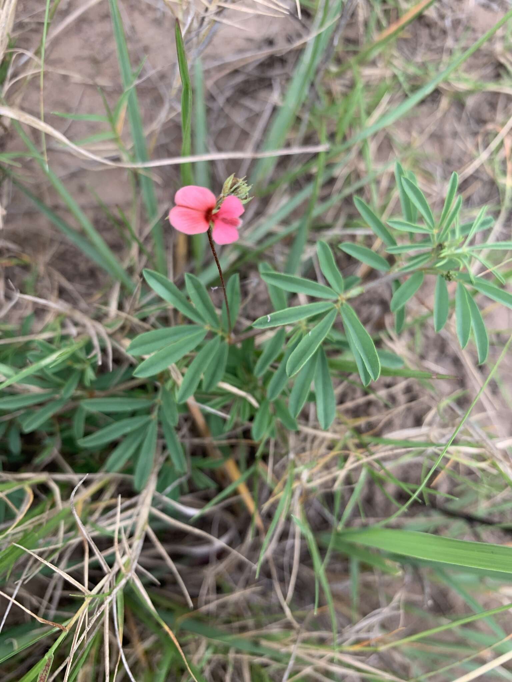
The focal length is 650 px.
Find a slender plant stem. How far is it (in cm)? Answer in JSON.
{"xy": [222, 279], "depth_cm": 16.1}
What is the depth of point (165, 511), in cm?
22.3
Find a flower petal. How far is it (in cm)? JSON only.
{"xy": [195, 197], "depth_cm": 15.2}
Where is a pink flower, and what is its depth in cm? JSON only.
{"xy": [203, 214], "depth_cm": 15.7}
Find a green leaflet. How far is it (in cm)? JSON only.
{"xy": [291, 314], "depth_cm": 16.5}
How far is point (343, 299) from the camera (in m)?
0.17
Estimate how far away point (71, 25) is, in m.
0.22
